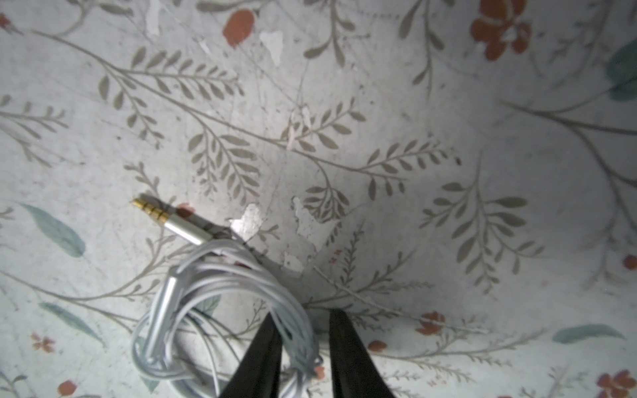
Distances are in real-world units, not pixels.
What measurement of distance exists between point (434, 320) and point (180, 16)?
141 millimetres

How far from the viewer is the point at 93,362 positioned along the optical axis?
0.340ft

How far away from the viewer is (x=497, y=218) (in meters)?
0.085

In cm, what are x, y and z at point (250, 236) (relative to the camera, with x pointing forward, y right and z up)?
(8.7, -2.3, -1.5)

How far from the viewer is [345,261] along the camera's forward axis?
0.089 meters

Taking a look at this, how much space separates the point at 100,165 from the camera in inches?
3.16

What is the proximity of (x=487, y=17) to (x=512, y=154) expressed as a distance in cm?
4.3

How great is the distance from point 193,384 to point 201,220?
74 millimetres

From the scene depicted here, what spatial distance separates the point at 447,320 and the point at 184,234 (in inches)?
4.45

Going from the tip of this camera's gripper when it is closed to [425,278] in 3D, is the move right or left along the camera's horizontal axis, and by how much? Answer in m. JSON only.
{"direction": "right", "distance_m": 0.047}

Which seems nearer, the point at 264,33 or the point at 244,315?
the point at 264,33

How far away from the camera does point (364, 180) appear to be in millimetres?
82

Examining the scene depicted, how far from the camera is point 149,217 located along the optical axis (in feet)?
0.279

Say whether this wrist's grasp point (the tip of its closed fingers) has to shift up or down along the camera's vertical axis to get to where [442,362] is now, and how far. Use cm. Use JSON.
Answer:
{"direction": "down", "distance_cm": 2.1}

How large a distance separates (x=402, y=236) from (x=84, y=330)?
0.468 ft

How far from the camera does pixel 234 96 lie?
2.93 inches

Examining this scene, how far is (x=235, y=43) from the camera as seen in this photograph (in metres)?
0.071

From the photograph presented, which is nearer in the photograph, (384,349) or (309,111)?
(309,111)

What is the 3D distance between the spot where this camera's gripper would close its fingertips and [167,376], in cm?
6.5

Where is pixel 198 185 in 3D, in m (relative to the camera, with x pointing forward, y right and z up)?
(0.082, -0.041, 0.003)

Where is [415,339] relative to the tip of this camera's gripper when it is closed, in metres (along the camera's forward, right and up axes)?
(0.004, 0.047, -0.009)

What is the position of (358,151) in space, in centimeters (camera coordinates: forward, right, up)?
(7.9, 1.7, 1.4)

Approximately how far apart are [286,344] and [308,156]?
6.6 cm

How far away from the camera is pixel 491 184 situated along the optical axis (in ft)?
0.268
